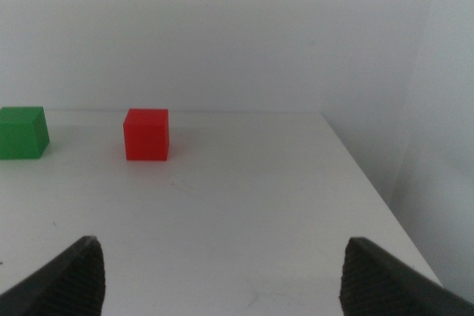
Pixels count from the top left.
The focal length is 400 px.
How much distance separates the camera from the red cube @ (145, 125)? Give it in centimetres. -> Approx. 47.4cm.
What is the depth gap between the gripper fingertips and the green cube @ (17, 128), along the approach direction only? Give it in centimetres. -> Approx. 36.3cm.
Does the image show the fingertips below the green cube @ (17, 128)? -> Yes.
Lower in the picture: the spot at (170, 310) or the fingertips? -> The spot at (170, 310).
